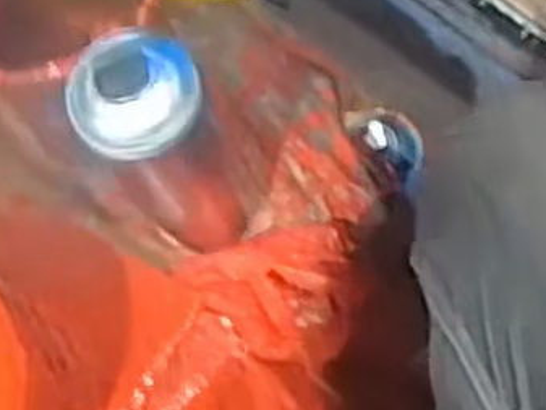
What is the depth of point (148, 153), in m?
0.570
